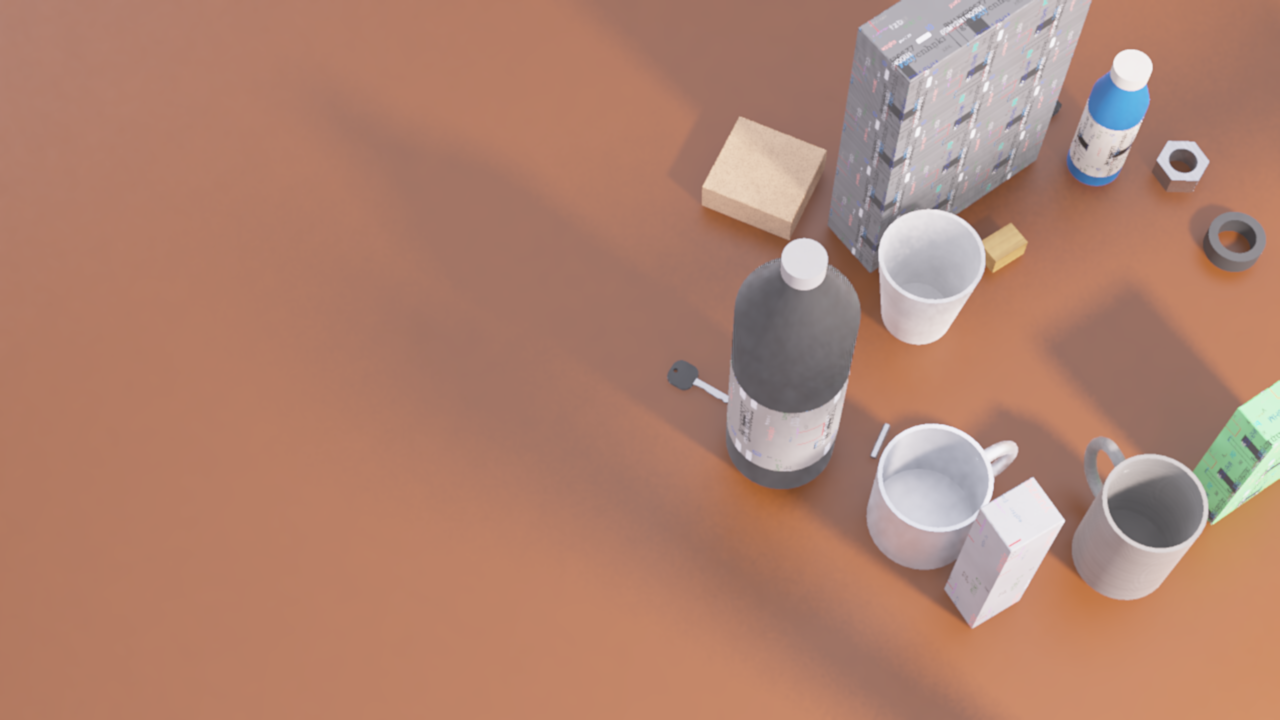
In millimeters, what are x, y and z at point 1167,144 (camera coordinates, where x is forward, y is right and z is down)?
(1564, 454, -185)

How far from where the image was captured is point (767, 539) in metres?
1.442

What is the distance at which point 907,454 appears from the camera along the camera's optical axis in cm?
142.6

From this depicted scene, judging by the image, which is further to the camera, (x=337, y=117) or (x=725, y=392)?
(x=337, y=117)

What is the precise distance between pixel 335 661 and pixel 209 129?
1.655ft

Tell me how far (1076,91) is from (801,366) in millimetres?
518

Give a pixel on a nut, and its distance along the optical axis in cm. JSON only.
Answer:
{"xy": [1183, 155], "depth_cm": 157.1}

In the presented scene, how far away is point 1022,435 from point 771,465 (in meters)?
0.217

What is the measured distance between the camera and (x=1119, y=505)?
4.707ft

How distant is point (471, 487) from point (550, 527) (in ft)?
0.240

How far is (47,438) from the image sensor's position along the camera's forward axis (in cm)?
148.9

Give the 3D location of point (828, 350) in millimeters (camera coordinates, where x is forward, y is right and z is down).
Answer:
(1244, 129, -7)

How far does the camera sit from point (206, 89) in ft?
5.345

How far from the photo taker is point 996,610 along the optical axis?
1400 mm

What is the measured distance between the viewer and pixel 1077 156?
1.552 meters

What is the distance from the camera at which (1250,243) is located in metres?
1.542

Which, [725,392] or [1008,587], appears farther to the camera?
[725,392]

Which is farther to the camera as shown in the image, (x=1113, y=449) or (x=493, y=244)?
(x=493, y=244)
